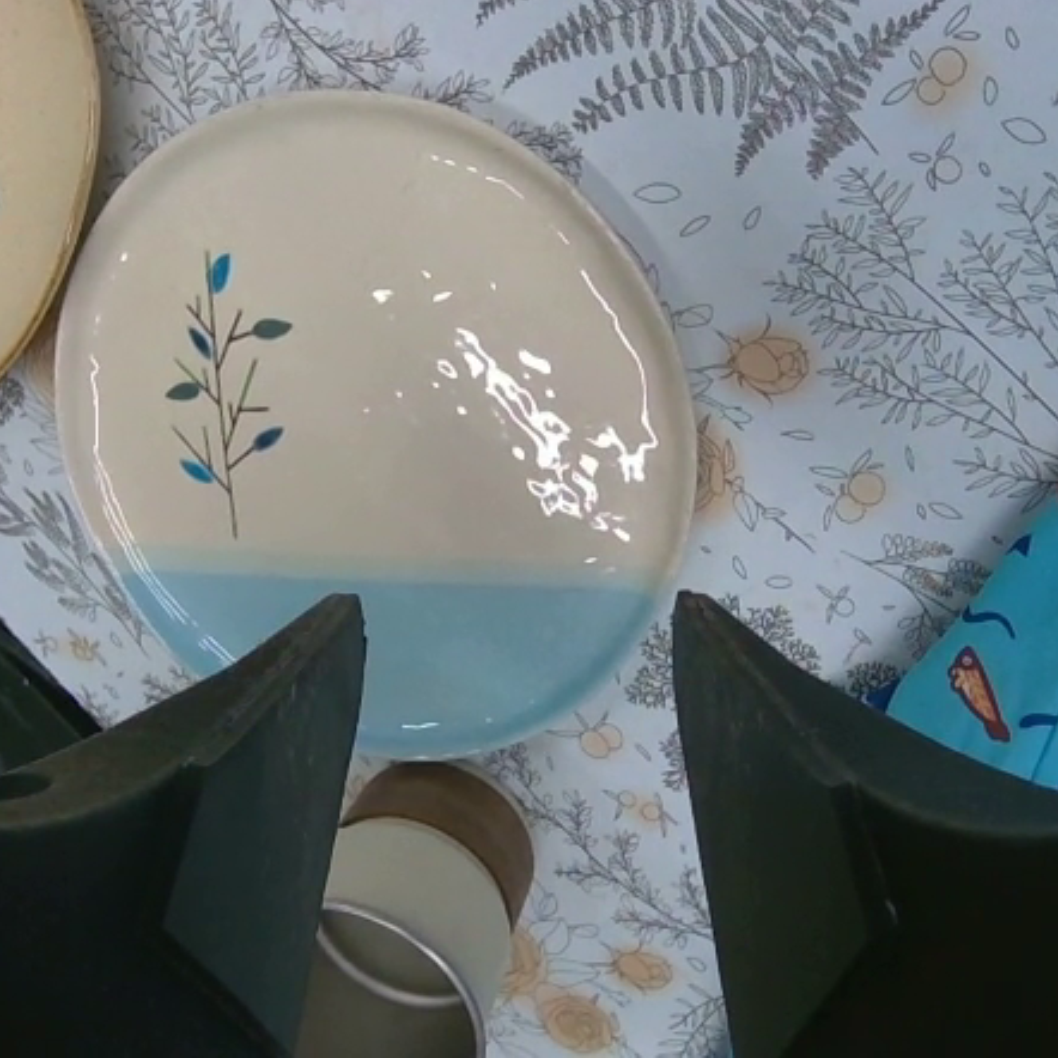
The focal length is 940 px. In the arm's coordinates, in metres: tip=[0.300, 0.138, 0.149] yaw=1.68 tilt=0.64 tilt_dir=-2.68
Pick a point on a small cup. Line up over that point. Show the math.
Small cup: pixel (417, 915)
Where the gripper would land: (632, 440)
Offset right in the picture ≈ -0.046 m
Offset up in the picture ≈ -0.123 m
Picture right, in the arm's axes = (cos(yaw), sin(yaw)) = (cos(1.68), sin(1.68)) = (-0.109, 0.994)
Picture up, in the arm's axes = (-sin(yaw), cos(yaw)) = (-0.994, -0.109)
Move = offset right × picture right + offset up × picture up = -0.046 × (-0.109, 0.994) + (-0.123) × (-0.994, -0.109) = (0.127, -0.032) m
Target = tip + move = (0.300, 0.138) + (0.127, -0.032) = (0.427, 0.106) m
Distance to move = √(0.127² + (-0.032)²) = 0.131 m
Lined up to begin with (within 0.02 m)? 0.131 ≥ 0.02, so no
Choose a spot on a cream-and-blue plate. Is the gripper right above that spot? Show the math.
Cream-and-blue plate: pixel (381, 388)
Where the gripper would land: (632, 440)
Offset right in the picture ≈ -0.076 m
Offset up in the picture ≈ 0.010 m
Picture right, in the arm's axes = (cos(yaw), sin(yaw)) = (cos(1.68), sin(1.68)) = (-0.109, 0.994)
Picture up, in the arm's axes = (-sin(yaw), cos(yaw)) = (-0.994, -0.109)
Move = offset right × picture right + offset up × picture up = -0.076 × (-0.109, 0.994) + 0.010 × (-0.994, -0.109) = (-0.002, -0.077) m
Target = tip + move = (0.300, 0.138) + (-0.002, -0.077) = (0.298, 0.061) m
Distance to move = √((-0.002)² + (-0.077)²) = 0.077 m
Lined up (within 0.02 m)? 0.077 ≥ 0.02, so no
